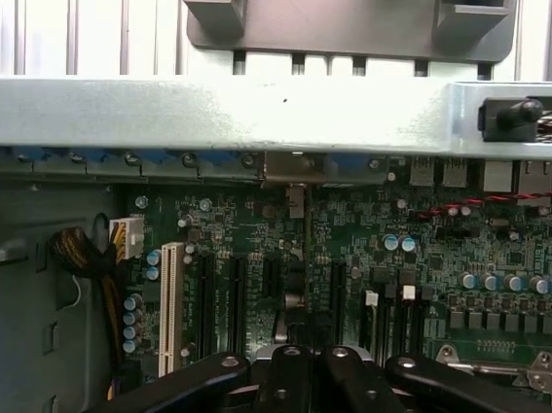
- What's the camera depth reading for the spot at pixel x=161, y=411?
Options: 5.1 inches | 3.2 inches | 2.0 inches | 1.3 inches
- 3.2 inches
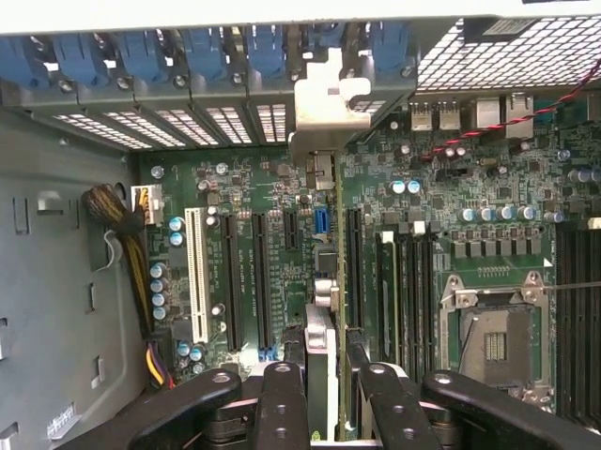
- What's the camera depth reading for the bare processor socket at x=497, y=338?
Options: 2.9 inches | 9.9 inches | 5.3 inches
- 9.9 inches
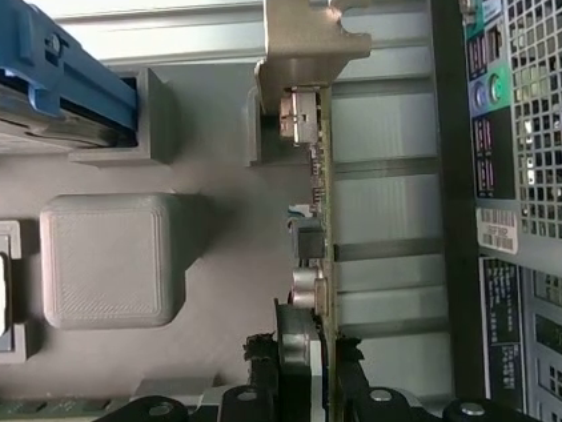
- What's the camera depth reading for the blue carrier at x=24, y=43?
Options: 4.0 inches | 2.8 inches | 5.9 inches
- 4.0 inches
